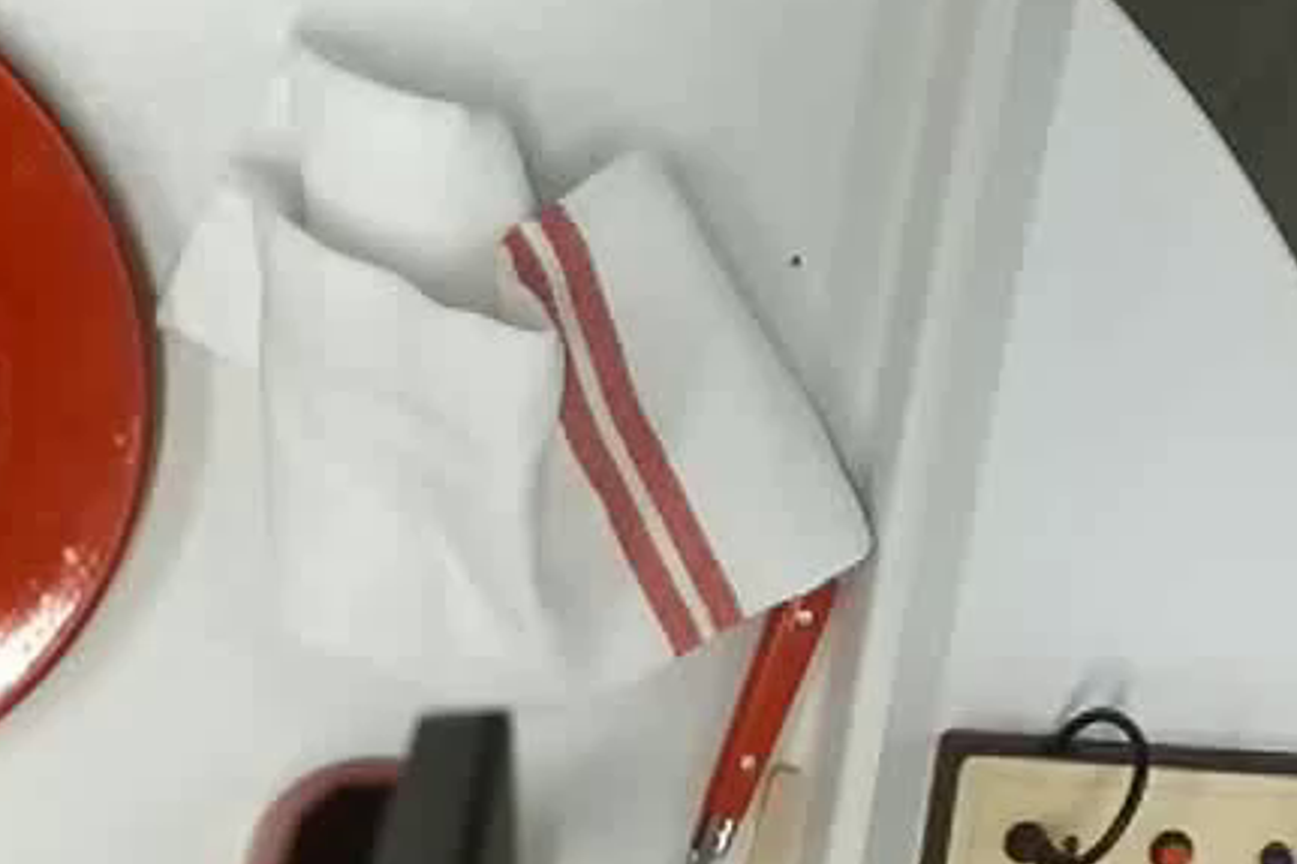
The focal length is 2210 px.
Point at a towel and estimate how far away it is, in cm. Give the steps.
Pixel: (558, 486)
Edge pixels: (310, 53), (633, 676)
Size in the image = √((633 - 310)² + (676 - 53)²) = 702 px
True size ≈ 19.4 cm
Depth = focal length · true size / size in the image = 2210 · 19.4 / 702 = 61.1 cm
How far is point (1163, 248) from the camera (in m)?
0.671
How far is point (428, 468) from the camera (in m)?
0.623
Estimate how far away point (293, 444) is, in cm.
62.8
